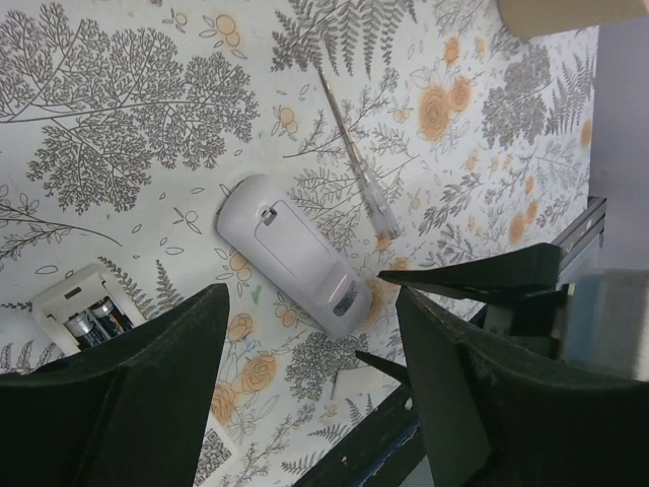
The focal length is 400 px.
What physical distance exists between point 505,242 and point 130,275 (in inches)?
16.33

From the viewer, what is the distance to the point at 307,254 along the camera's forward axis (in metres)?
0.26

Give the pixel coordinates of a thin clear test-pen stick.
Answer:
(360, 162)

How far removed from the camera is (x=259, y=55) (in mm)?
227

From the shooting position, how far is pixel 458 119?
362 millimetres

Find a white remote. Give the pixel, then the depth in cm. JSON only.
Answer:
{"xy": [76, 309], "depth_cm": 17.6}

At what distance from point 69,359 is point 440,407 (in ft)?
0.28

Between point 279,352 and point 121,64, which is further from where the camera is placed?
point 279,352

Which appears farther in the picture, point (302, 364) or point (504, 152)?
point (504, 152)

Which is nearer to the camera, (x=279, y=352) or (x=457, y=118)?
(x=279, y=352)

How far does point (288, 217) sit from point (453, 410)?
164mm

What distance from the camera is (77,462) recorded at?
0.198 ft

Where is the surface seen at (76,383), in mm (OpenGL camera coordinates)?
(-35, -20, -57)

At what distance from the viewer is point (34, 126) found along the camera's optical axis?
0.17 m

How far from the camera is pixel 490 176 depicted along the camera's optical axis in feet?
1.36

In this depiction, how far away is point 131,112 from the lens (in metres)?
0.19

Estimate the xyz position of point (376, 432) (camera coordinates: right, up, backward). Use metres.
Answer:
(0.058, -0.178, -0.380)

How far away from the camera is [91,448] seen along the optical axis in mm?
62

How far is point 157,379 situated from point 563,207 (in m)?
0.62
